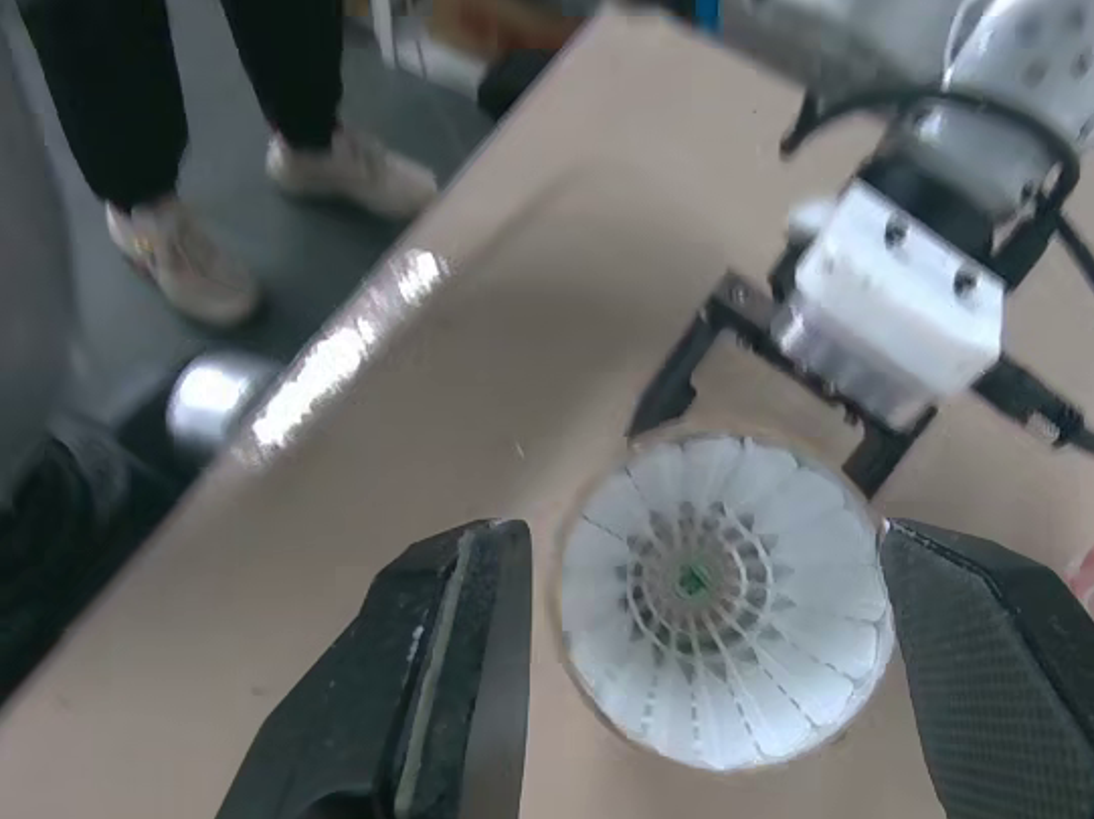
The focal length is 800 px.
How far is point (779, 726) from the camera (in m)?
0.17
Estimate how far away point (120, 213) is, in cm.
116.6
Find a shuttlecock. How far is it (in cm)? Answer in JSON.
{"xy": [722, 595], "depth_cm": 17.8}
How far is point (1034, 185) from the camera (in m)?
0.22
